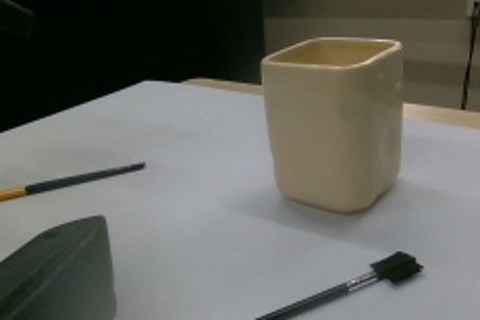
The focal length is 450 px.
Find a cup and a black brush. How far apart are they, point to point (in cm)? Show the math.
Cup: pixel (333, 123), depth ~ 29.4 cm
Black brush: pixel (287, 312), depth ~ 25.3 cm
Difference across the image ~ 11.7 cm
Depth difference = 29.4 - 25.3 = 4.1 cm
Total distance = sqrt(difference across the image**2 + depth difference**2) = sqrt(11.7**2 + 4.1**2) = 12.4 cm
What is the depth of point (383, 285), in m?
0.265
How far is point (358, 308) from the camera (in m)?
0.252
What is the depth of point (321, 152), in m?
0.311
